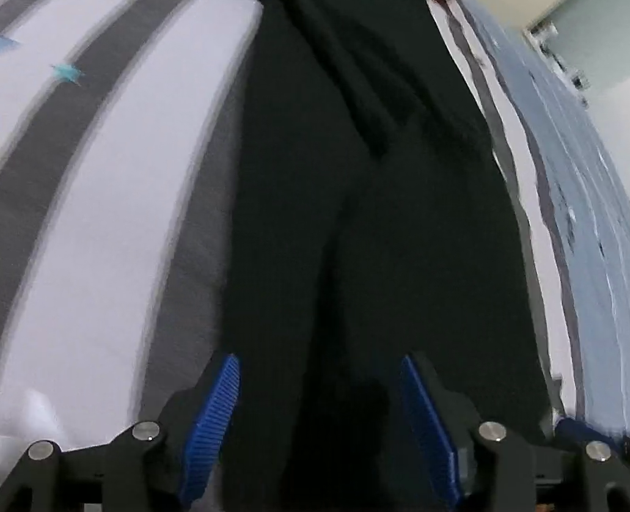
### How far does the camera sit from the black garment located at (x=362, y=195)? Report lengths in centimeters. Tell me briefly.
The depth is 23 cm.

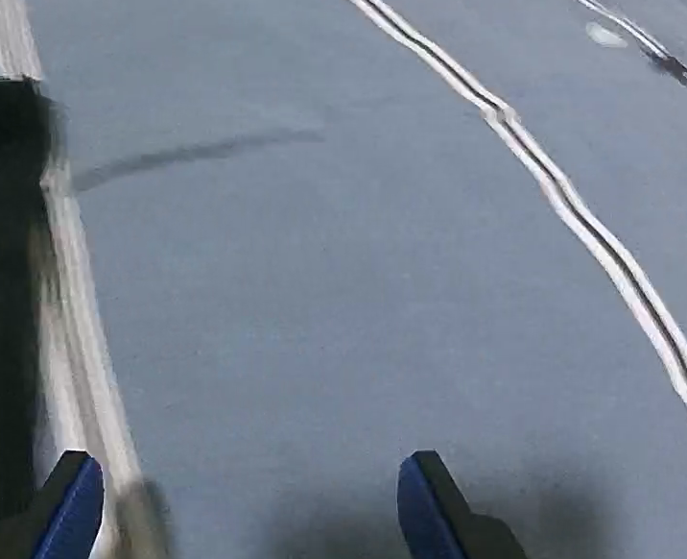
### How far does the camera sit from point (x=586, y=172)? Report lengths in centimeters. Tell me briefly.
The depth is 24 cm.

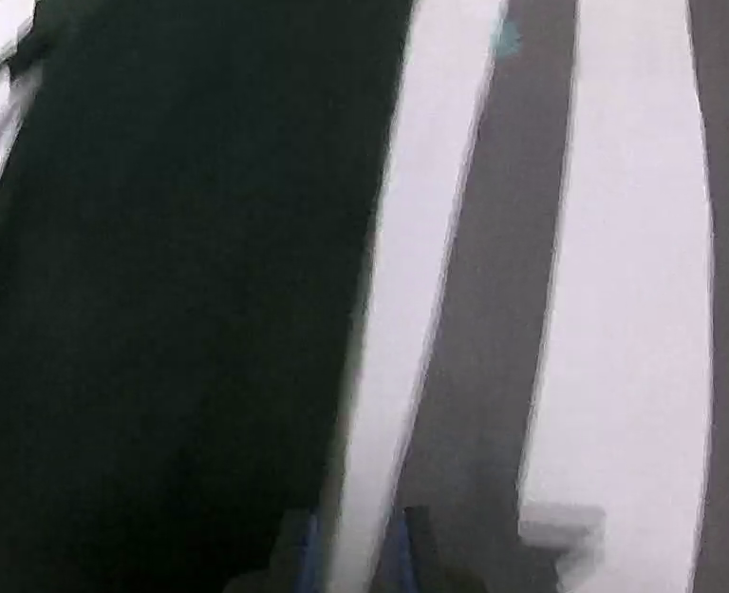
### How far does the camera sit from point (x=96, y=318)? Report lengths in centimeters. Tell me briefly.
The depth is 24 cm.

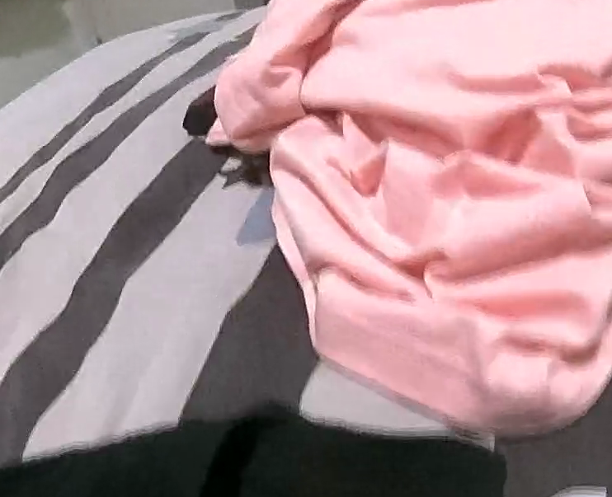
### How far does the camera sit from the crumpled pink garment located at (x=471, y=186)? Report lengths in centimeters. Tell me briefly.
The depth is 16 cm.

